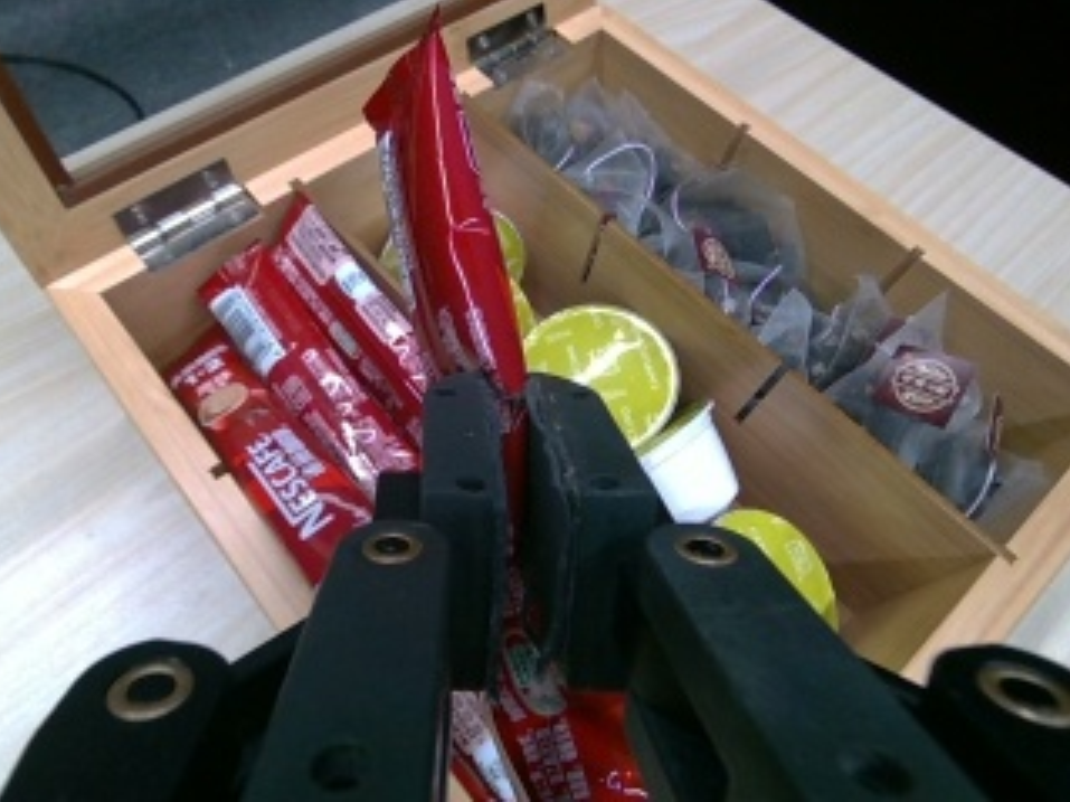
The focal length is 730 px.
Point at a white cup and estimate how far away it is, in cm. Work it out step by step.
Position in the image: (685, 464)
Opposite edges: (670, 422), (720, 510)
Span in the image = sqrt((720 - 670)^2 + (510 - 422)^2) = 101 px
Real span ≈ 3.0 cm
Depth = focal length * real span / span in the image = 730 * 3.0 / 101 = 21.7 cm
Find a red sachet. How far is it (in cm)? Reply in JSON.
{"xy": [310, 505], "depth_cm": 16.3}
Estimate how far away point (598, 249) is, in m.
0.240
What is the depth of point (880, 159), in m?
0.356
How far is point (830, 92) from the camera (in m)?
0.378
